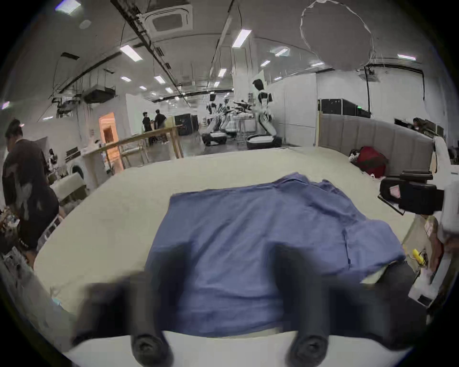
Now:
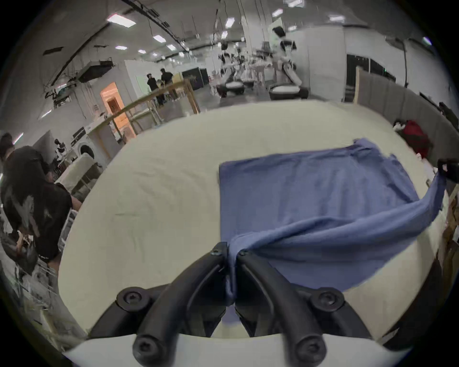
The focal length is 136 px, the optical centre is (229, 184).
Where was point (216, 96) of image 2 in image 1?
[201, 144]
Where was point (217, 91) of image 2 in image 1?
[202, 140]
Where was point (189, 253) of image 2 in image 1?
[136, 241]
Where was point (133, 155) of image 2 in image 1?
[118, 183]
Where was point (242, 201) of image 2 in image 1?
[177, 215]
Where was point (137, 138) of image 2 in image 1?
[123, 171]
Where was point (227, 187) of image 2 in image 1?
[172, 208]
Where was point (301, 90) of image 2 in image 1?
[275, 140]
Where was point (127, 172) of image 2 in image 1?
[110, 195]
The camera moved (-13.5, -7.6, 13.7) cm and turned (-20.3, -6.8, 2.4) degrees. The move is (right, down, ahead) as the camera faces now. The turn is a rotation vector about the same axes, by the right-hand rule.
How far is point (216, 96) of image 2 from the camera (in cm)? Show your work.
In image 1: (201, 144)
Lens distortion: too large to triangulate
Estimated depth ≈ 329.3 cm
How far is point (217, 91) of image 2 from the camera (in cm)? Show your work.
In image 1: (202, 140)
Lens distortion: too large to triangulate
Estimated depth ≈ 298.8 cm
